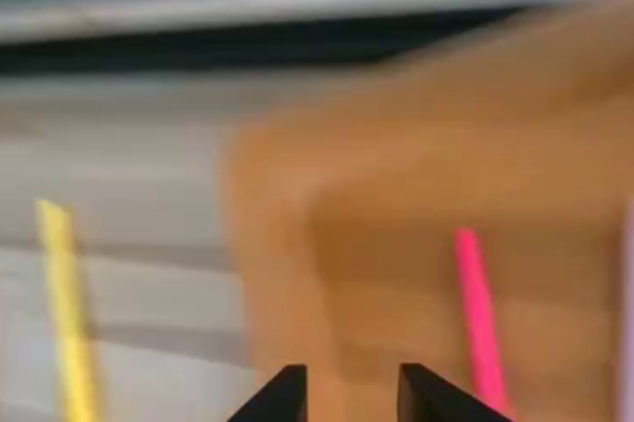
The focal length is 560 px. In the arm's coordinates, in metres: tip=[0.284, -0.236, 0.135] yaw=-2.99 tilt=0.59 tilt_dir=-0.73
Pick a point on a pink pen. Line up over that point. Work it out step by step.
Pink pen: pixel (479, 317)
Where the gripper would land: (458, 360)
Error right in the picture ≈ 0.009 m
Error up in the picture ≈ 0.019 m
Picture right, in the arm's axes = (cos(yaw), sin(yaw)) = (cos(-2.99), sin(-2.99)) = (-0.989, -0.151)
Picture up, in the arm's axes = (-sin(yaw), cos(yaw)) = (0.151, -0.989)
Move = error right × picture right + error up × picture up = 0.009 × (-0.989, -0.151) + 0.019 × (0.151, -0.989) = (-0.006, -0.020) m
Goal = tip + move = (0.284, -0.236) + (-0.006, -0.020) = (0.278, -0.256) m
Length of the move = √((-0.006)² + (-0.020)²) = 0.021 m
Lined up to begin with (within 0.02 m)? 0.021 ≥ 0.02, so no
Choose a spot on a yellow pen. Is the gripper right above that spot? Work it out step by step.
Yellow pen: pixel (66, 326)
Where the gripper would land: (458, 360)
Error right in the picture ≈ -0.205 m
Error up in the picture ≈ 0.015 m
Picture right, in the arm's axes = (cos(yaw), sin(yaw)) = (cos(-2.99), sin(-2.99)) = (-0.989, -0.151)
Picture up, in the arm's axes = (-sin(yaw), cos(yaw)) = (0.151, -0.989)
Move = error right × picture right + error up × picture up = -0.205 × (-0.989, -0.151) + 0.015 × (0.151, -0.989) = (0.205, 0.016) m
Goal = tip + move = (0.284, -0.236) + (0.205, 0.016) = (0.489, -0.220) m
Length of the move = √(0.205² + 0.016²) = 0.206 m
Lined up (within 0.02 m)? 0.206 ≥ 0.02, so no
